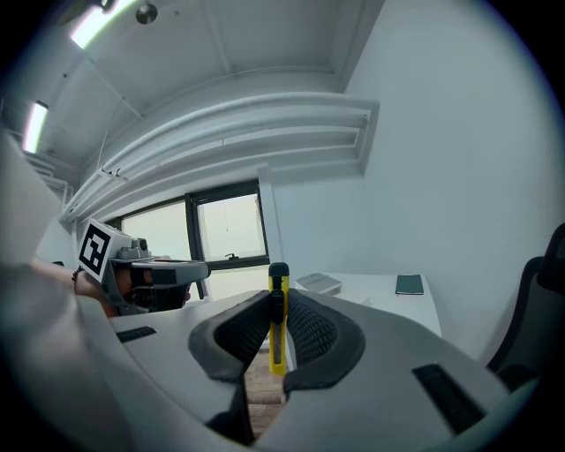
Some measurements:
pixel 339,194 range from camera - 1.176 m
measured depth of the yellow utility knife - 0.097 m
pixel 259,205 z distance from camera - 1.439 m
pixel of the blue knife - blue knife not found
